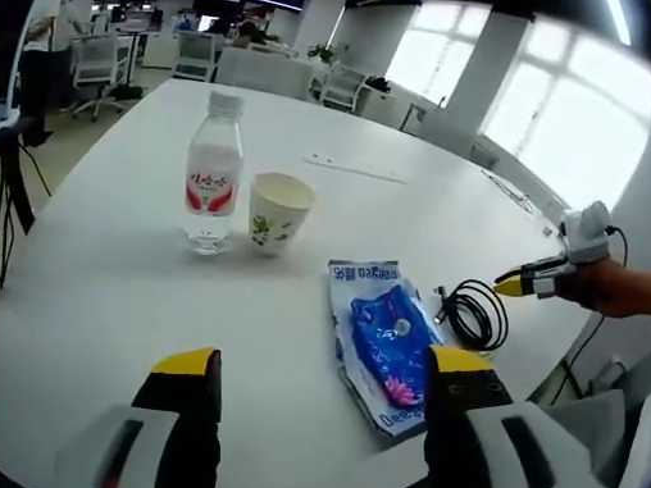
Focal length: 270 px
1. Tell me the distance between the camera and the blue packet at <382, 345>. I need it in metres. Answer in a sentence.
The blue packet at <382, 345> appears at a camera distance of 0.258 meters.
2. Is the white table at <98, 300> at less than 0.1 meters from the camera? Answer yes or no.
no
3. Is the paper cup at <276, 209> in excess of 0.5 meters from the lens? Answer yes or no.
no
